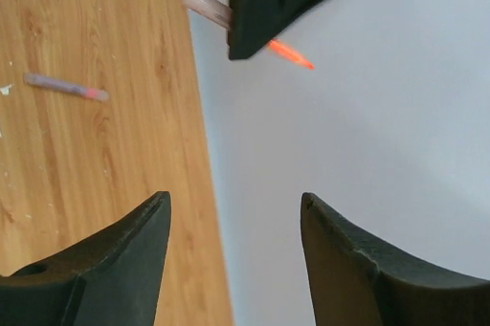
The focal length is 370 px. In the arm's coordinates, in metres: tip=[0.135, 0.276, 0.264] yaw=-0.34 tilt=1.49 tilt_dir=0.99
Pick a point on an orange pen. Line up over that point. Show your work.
Orange pen: pixel (218, 10)
Where the gripper would land: left of the image
Error right in the image ≈ -0.011 m (as if seen from straight overhead; perspective puts the point's pixel right of the landing spot)
Error up in the image ≈ 0.092 m
Image right, in the arm's axes = (cos(yaw), sin(yaw)) = (cos(-0.34), sin(-0.34)) = (0.943, -0.333)
Image up, in the arm's axes = (-sin(yaw), cos(yaw)) = (0.333, 0.943)
Move = error right × image right + error up × image up = -0.011 × (0.943, -0.333) + 0.092 × (0.333, 0.943) = (0.020, 0.090) m
New position = tip + move = (0.135, 0.276) + (0.020, 0.090) = (0.155, 0.366) m
Length of the move = √(0.020² + 0.090²) = 0.092 m
Lined up already (within 0.02 m)? 0.092 ≥ 0.02, so no
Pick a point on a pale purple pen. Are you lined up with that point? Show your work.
Pale purple pen: pixel (32, 78)
Where the gripper would land: left of the image
Error right in the image ≈ 0.089 m
Error up in the image ≈ 0.176 m
Image right, in the arm's axes = (cos(yaw), sin(yaw)) = (cos(-0.34), sin(-0.34)) = (0.943, -0.333)
Image up, in the arm's axes = (-sin(yaw), cos(yaw)) = (0.333, 0.943)
Move = error right × image right + error up × image up = 0.089 × (0.943, -0.333) + 0.176 × (0.333, 0.943) = (0.143, 0.136) m
New position = tip + move = (0.135, 0.276) + (0.143, 0.136) = (0.278, 0.412) m
Length of the move = √(0.143² + 0.136²) = 0.197 m
Lined up (within 0.02 m)? 0.197 ≥ 0.02, so no
